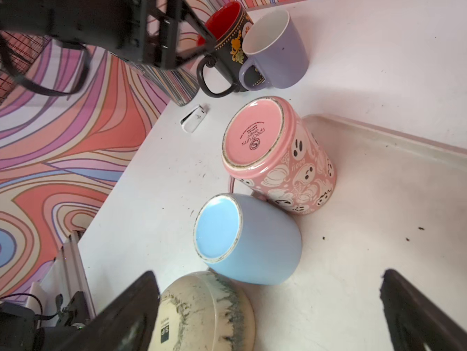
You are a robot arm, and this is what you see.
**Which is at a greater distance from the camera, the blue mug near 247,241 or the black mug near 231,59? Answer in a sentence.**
The black mug is further away.

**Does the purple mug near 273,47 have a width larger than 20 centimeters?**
No.

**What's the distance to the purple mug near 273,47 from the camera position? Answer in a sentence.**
That's 34.2 centimeters.

